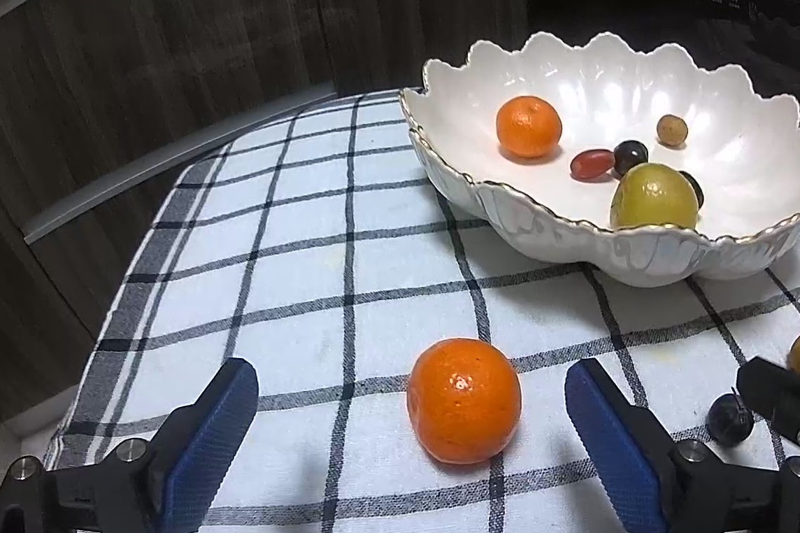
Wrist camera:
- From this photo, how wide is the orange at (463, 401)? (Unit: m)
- About 0.039 m.
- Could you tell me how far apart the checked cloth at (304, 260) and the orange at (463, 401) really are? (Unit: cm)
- Roughly 14.5 cm in a straight line.
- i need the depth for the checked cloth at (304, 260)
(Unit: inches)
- It's about 9.6 in away.
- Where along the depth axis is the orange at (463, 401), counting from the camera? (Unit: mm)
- About 127 mm from the camera.
